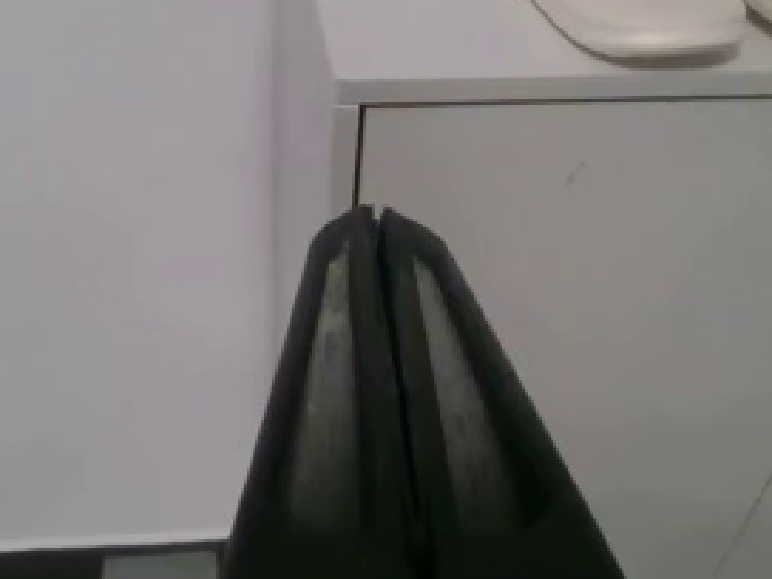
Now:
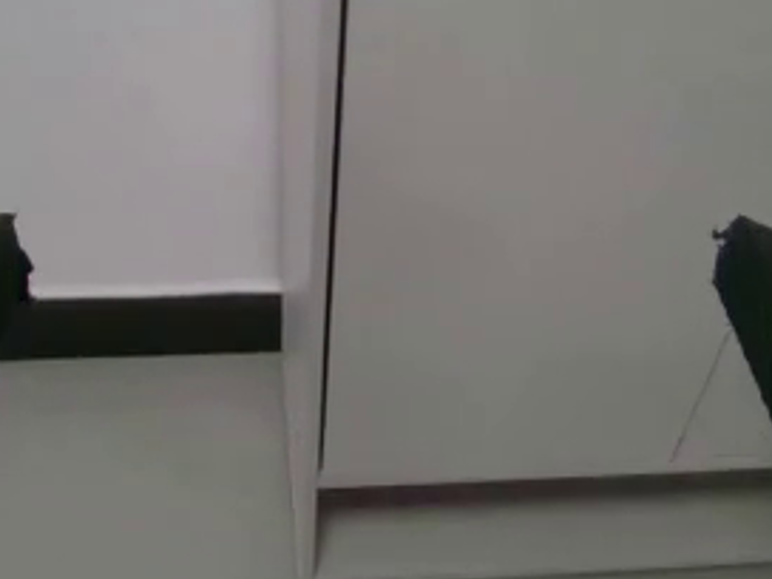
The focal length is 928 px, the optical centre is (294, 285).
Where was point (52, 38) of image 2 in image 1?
[79, 375]
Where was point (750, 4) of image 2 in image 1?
[650, 530]
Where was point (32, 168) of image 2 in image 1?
[59, 459]
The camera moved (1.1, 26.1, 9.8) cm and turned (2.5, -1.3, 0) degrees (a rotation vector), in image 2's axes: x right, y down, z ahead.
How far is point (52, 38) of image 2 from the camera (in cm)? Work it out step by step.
In image 1: (79, 375)
Lens distortion: small
Corrected for the turn = (79, 375) rotated by (-2.5, 1.3, 0) degrees = (100, 416)
Parallax in y = 416 - 38 = 378 px
Pixels from centre = 416 - 285 = 131 px
Depth = (focal length * move down - pixels from centre * move ahead) / parallax = (928 * 26.1 - 131 * 9.8) / 378 = (24220.8 - 1283.8) / 378 = 22937 / 378 = 60.7 cm
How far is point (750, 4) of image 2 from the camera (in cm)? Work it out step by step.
In image 1: (650, 530)
Lens distortion: small
Corrected for the turn = (650, 530) rotated by (-2.5, 1.3, 0) degrees = (679, 576)
Parallax in y = 576 - 4 = 572 px
Pixels from centre = 576 - 285 = 291 px
Depth = (focal length * move down - pixels from centre * move ahead) / parallax = (928 * 26.1 - 291 * 9.8) / 572 = (24220.8 - 2851.8) / 572 = 21369 / 572 = 37.4 cm
